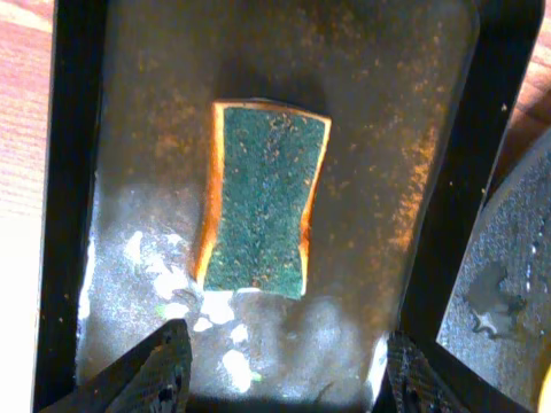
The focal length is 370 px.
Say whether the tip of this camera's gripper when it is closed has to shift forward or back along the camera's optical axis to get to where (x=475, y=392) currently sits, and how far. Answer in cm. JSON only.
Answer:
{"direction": "back", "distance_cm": 3.7}

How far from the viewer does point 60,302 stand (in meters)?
0.176

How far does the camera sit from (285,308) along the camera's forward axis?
0.210 meters

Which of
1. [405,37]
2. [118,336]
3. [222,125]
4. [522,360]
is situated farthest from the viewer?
[522,360]

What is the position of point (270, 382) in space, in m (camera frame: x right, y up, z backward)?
(-0.003, -0.105, -0.221)

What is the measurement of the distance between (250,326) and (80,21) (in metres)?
0.167

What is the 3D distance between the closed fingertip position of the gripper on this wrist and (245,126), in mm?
95

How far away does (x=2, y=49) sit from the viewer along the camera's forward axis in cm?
17.3

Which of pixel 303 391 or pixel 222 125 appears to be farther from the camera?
pixel 303 391

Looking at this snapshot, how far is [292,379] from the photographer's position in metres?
0.221

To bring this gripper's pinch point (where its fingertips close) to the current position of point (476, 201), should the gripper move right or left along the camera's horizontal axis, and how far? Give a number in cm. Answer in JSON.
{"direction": "right", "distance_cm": 9.1}

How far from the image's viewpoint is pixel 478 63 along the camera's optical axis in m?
0.179

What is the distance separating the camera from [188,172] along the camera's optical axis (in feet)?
0.617

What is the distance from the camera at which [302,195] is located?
0.171 m

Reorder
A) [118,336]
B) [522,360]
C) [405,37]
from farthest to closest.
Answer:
[522,360], [118,336], [405,37]

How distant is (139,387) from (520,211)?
0.221 meters

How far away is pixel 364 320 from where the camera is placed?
21.6 cm

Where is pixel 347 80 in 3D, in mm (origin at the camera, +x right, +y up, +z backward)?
(36, 62, -184)

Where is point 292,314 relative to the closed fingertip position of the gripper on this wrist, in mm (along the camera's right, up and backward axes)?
(7, -28, -116)

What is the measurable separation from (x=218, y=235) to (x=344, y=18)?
11.9cm

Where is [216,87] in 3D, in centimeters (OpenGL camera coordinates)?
(-2.8, 5.7, -18.0)

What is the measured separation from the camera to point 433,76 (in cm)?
18.6

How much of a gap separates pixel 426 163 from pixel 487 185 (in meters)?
0.038

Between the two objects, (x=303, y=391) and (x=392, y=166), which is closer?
(x=392, y=166)

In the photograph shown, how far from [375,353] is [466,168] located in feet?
0.397

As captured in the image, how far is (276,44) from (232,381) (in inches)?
7.33

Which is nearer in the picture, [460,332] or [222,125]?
[222,125]
